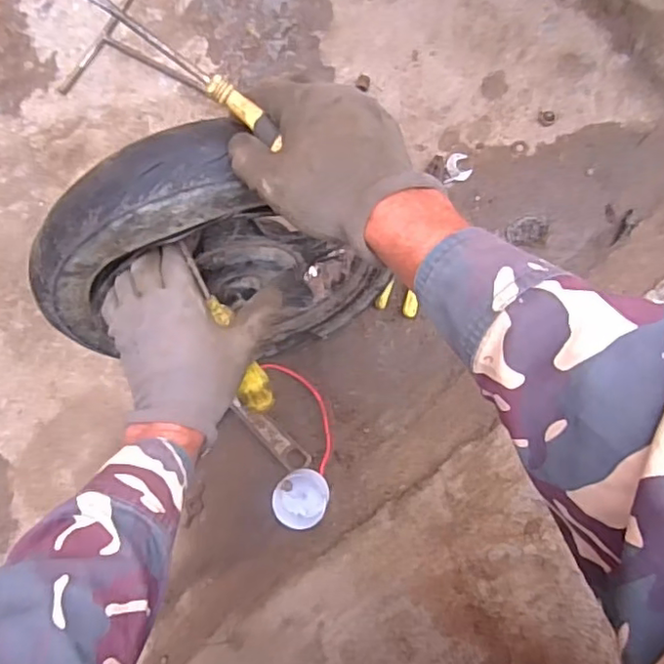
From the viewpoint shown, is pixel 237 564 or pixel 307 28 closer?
pixel 237 564

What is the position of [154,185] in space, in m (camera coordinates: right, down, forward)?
(-0.121, -0.101, 0.421)

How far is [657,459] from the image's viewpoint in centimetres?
25.6

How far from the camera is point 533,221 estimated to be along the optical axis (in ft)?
2.453

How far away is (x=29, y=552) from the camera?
0.375 m

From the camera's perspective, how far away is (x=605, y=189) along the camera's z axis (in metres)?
0.756

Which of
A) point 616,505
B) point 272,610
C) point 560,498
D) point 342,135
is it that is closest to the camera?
point 616,505

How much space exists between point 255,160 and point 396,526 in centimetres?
45.2

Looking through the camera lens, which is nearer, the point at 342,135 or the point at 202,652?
the point at 342,135

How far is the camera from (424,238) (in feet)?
1.120

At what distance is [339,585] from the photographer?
2.205 ft

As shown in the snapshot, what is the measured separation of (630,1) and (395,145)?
1.951 feet

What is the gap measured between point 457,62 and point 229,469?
0.578 meters

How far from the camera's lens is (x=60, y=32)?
81.2cm

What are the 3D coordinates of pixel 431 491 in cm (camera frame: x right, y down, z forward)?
(11.1, 17.9, 68.9)

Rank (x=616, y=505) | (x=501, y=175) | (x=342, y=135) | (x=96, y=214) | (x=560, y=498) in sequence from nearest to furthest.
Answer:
1. (x=616, y=505)
2. (x=560, y=498)
3. (x=342, y=135)
4. (x=96, y=214)
5. (x=501, y=175)

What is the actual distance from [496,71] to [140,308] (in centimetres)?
56.2

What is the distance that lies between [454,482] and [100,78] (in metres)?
0.666

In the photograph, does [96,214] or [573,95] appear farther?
[573,95]

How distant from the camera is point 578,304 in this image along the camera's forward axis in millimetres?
301

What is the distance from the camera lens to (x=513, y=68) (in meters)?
0.775

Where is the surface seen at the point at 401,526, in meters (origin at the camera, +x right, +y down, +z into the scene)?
(0.077, 0.214, 0.675)

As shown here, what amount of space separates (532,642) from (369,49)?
27.79 inches
